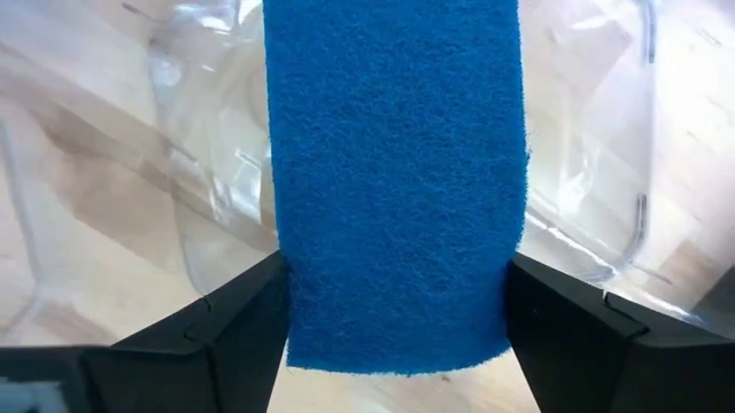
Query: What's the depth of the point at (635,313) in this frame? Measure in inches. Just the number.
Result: 2.6
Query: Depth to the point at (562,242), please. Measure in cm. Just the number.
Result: 18.4
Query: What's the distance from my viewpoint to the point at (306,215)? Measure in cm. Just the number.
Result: 9.7
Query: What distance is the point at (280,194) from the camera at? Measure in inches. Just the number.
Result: 3.8
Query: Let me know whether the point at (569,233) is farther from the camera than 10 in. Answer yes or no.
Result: no
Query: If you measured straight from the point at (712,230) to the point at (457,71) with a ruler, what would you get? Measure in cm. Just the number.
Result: 17.8
